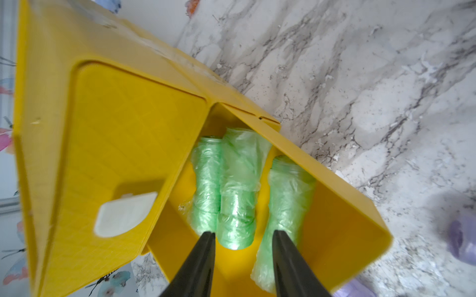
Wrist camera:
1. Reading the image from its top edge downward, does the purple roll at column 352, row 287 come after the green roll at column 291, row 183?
yes
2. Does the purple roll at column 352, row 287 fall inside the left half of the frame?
no
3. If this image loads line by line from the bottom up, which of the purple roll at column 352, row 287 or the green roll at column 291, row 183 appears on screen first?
the purple roll
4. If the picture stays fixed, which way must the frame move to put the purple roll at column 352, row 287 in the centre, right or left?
right
